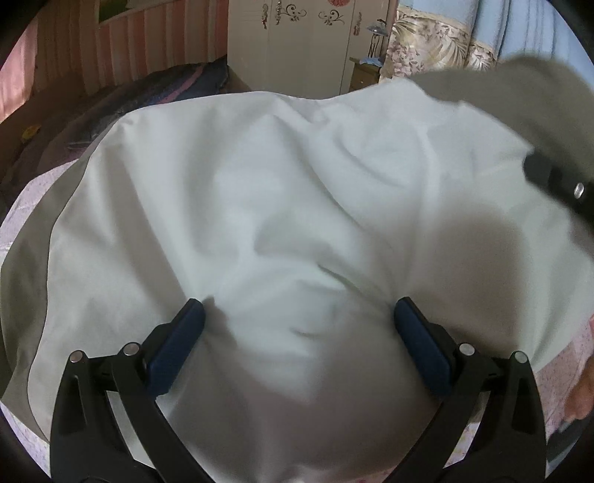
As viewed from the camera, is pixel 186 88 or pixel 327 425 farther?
pixel 186 88

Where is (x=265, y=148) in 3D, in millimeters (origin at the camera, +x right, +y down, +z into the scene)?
(-23, -64, 156)

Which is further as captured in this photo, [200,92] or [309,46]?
[309,46]

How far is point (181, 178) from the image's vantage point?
13.9cm

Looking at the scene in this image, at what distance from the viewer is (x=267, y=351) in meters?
0.095

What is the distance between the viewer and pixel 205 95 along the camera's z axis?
972 millimetres

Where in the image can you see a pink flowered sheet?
[22, 207]

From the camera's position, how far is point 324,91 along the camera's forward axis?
6.688ft

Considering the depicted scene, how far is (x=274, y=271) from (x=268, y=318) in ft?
0.080

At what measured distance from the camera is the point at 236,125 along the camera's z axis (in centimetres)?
16.5

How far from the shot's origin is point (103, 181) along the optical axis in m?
0.120

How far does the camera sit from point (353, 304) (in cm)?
11.0

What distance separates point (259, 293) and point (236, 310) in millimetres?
14

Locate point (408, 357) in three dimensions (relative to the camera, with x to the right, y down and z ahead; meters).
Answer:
(0.053, 0.057, 0.090)

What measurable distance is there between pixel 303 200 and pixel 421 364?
0.366 feet

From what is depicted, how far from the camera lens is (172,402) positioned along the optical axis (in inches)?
2.85

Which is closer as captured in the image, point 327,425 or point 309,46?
point 327,425

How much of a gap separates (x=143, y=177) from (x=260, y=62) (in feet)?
7.495
